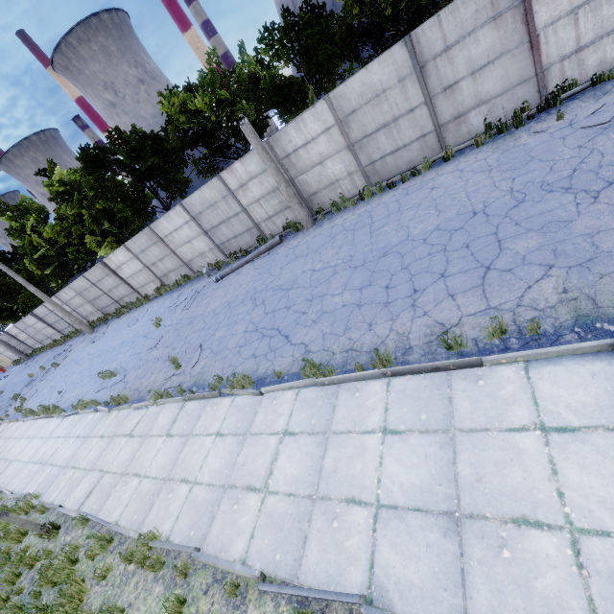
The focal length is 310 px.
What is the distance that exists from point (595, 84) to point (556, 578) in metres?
11.9

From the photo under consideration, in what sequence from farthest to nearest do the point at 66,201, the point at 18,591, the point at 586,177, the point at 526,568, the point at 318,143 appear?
the point at 66,201, the point at 318,143, the point at 18,591, the point at 586,177, the point at 526,568

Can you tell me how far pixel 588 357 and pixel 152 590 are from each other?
24.1ft

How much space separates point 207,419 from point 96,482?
386 cm

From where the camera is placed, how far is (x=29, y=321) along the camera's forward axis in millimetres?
30125

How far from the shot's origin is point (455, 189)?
28.9 feet

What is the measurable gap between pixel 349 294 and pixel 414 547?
17.9ft

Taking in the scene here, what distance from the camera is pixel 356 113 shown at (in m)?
10.9

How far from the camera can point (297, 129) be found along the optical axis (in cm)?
1181

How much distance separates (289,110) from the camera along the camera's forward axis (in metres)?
13.8

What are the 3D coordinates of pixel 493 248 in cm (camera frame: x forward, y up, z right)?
(623, 118, 378)

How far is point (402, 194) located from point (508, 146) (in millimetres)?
3158

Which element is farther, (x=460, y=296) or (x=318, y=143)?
(x=318, y=143)

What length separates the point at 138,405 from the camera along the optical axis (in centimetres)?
1000

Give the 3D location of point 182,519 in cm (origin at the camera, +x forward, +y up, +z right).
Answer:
(570, -395, -231)

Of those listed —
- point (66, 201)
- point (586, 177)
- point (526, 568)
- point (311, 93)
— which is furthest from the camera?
point (66, 201)

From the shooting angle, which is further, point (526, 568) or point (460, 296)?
point (460, 296)

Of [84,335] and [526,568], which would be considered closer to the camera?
[526,568]

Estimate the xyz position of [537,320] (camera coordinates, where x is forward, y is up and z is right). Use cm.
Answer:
(441, -20, 332)

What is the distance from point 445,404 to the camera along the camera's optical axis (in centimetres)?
449

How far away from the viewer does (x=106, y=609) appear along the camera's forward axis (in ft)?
15.9

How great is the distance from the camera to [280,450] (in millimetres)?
5582

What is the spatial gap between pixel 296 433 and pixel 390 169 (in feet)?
34.4
